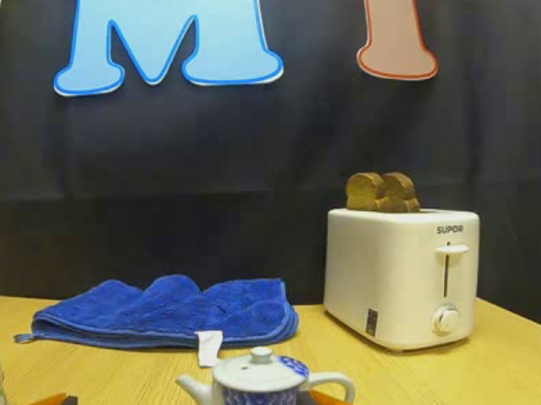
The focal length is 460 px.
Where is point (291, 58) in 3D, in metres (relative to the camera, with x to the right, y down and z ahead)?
(0.041, -0.261, 0.677)

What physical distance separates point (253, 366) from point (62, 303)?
0.38 metres

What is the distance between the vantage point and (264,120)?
673mm

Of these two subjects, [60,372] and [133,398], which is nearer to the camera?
[133,398]

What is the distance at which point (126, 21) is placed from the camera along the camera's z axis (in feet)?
2.10

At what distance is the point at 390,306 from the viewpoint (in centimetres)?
45.9

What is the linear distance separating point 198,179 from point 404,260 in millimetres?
348

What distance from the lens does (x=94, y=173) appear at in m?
0.64

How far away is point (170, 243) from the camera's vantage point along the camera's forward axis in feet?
2.17

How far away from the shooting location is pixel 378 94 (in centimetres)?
70.1

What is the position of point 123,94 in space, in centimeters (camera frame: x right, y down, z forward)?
(-22.3, -19.4, 64.2)

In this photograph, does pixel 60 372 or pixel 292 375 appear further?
pixel 60 372

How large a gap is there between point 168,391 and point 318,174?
1.459 feet

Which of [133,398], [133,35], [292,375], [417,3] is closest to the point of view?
[292,375]

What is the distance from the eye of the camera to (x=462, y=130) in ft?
2.37

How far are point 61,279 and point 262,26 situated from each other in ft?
1.89

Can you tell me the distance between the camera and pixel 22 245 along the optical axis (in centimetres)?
63.0

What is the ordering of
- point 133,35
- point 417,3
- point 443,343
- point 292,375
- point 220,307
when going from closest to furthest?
point 292,375, point 443,343, point 220,307, point 133,35, point 417,3

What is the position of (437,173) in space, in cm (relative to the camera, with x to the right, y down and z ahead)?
(29.0, -5.6, 71.8)

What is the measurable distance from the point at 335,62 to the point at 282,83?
10.1 centimetres

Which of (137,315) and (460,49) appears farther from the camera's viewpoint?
(460,49)

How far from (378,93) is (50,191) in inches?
22.24

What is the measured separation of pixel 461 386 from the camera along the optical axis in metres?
0.35
